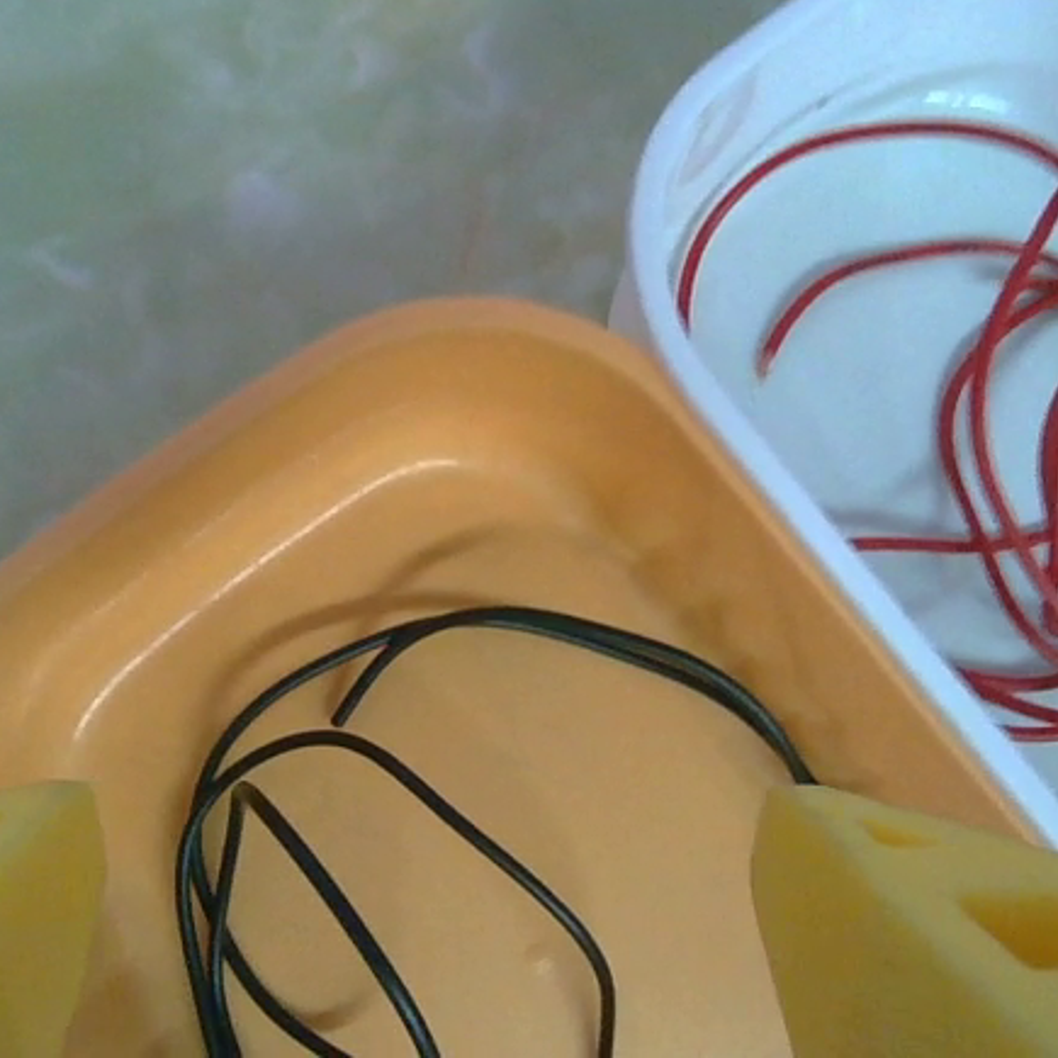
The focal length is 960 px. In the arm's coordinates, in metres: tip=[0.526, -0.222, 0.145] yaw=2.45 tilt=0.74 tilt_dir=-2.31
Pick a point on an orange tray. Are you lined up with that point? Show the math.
Orange tray: at (460, 451)
Spot straight below the gripper: (404, 728)
Offset right in the picture ≈ 0.012 m
Offset up in the picture ≈ 0.062 m
Picture right, in the arm's axes = (cos(yaw), sin(yaw)) = (cos(2.45), sin(2.45)) = (-0.770, 0.638)
Picture up, in the arm's axes = (-sin(yaw), cos(yaw)) = (-0.638, -0.770)
Move = offset right × picture right + offset up × picture up = 0.012 × (-0.770, 0.638) + 0.062 × (-0.638, -0.770) = (-0.049, -0.040) m
New position = tip + move = (0.526, -0.222) + (-0.049, -0.040) = (0.477, -0.262) m
Distance to move = √((-0.049)² + (-0.040)²) = 0.063 m
Lined up (within 0.02 m)? 0.063 ≥ 0.02, so no
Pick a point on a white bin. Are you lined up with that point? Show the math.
White bin: at (1034, 10)
Spot straight below the gripper: (404, 728)
Offset right in the picture ≈ 0.142 m
Offset up in the picture ≈ 0.163 m
Picture right, in the arm's axes = (cos(yaw), sin(yaw)) = (cos(2.45), sin(2.45)) = (-0.770, 0.638)
Picture up, in the arm's axes = (-sin(yaw), cos(yaw)) = (-0.638, -0.770)
Move = offset right × picture right + offset up × picture up = 0.142 × (-0.770, 0.638) + 0.163 × (-0.638, -0.770) = (-0.213, -0.035) m
New position = tip + move = (0.526, -0.222) + (-0.213, -0.035) = (0.313, -0.257) m
Distance to move = √((-0.213)² + (-0.035)²) = 0.216 m
Lined up (within 0.02 m)? 0.216 ≥ 0.02, so no
